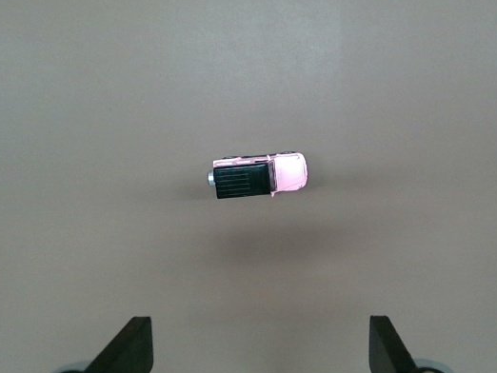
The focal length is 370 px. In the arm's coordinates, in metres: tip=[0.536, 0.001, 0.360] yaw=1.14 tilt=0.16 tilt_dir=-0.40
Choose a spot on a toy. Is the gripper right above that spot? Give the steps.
Toy: at (261, 174)
Going straight down, the gripper lands at: (275, 171)
Gap right in the image ≈ -0.018 m
Gap up in the image ≈ -0.002 m
Image right, in the arm's axes = (cos(yaw), sin(yaw)) = (cos(1.14), sin(1.14)) = (0.418, 0.909)
Image up, in the arm's axes = (-sin(yaw), cos(yaw)) = (-0.909, 0.418)
Move = gap right * image right + gap up * image up = -0.018 * (0.418, 0.909) + (-0.002) * (-0.909, 0.418) = (-0.006, -0.017) m
Goal = tip + move = (0.536, 0.001) + (-0.006, -0.017) = (0.530, -0.016) m
Length of the move = sqrt((-0.006)^2 + (-0.017)^2) = 0.018 m
Lined up (within 0.02 m)? 0.018 < 0.02, so yes
